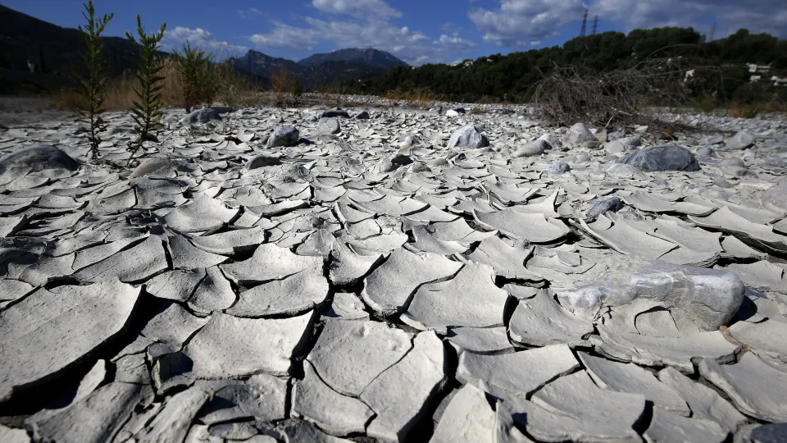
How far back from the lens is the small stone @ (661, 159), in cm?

I'd say 156.0 cm.

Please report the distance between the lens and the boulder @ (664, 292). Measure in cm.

It's about 75.1 cm away.

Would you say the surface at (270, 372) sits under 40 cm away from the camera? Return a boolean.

False

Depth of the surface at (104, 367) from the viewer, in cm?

It's about 65.5 cm away.

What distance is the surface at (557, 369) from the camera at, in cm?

Approximately 67.3 cm.

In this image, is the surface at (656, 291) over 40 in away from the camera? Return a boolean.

False

